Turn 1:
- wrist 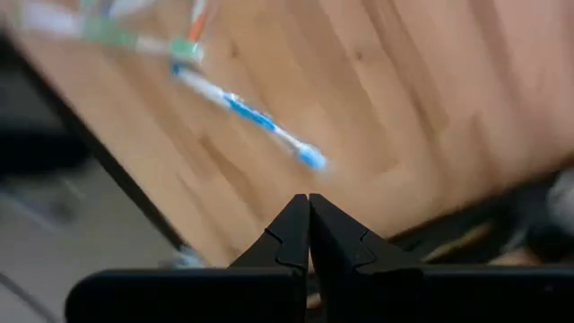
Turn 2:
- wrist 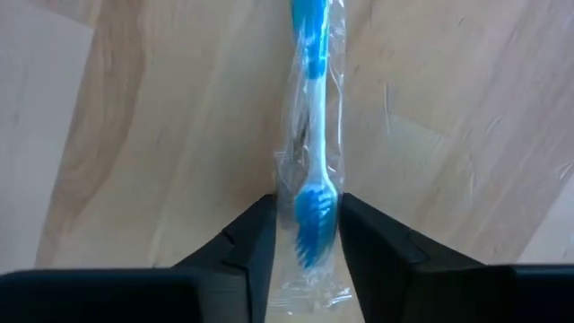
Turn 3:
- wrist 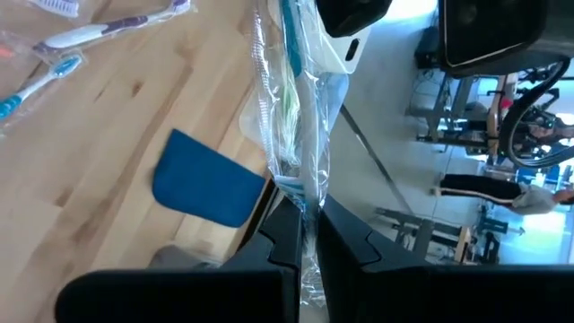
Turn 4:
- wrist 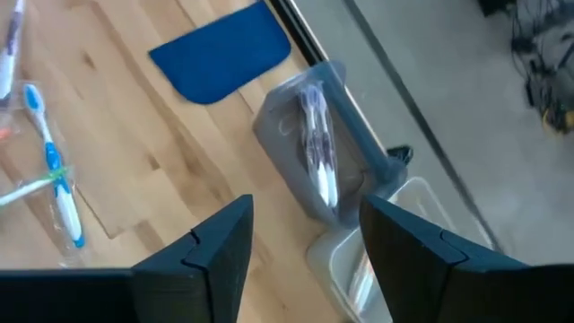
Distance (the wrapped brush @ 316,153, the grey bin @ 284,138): 5.0 cm
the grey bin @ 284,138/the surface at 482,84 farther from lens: the surface at 482,84
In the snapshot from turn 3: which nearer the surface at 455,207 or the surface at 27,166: the surface at 27,166
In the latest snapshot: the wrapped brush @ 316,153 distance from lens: 40.8 cm
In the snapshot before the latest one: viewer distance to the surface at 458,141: 331.4 cm
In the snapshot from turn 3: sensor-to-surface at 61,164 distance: 30.2 cm
